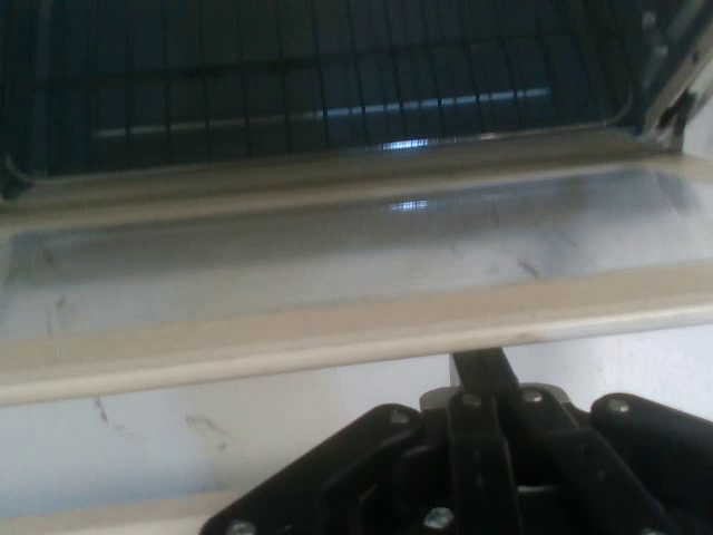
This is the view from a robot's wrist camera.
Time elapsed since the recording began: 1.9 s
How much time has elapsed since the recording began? The elapsed time since the recording began is 1.9 s.
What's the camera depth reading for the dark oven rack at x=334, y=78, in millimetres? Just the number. 436
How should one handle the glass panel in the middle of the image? Gently, without striking the glass.
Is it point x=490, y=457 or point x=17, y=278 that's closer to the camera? point x=490, y=457
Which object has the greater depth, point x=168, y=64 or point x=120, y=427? point x=168, y=64
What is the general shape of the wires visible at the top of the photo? The wires are thin, long, and mostly straight, running roughly parallel to one another.
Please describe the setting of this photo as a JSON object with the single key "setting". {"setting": "in front of an open toaster oven or similar small oven"}
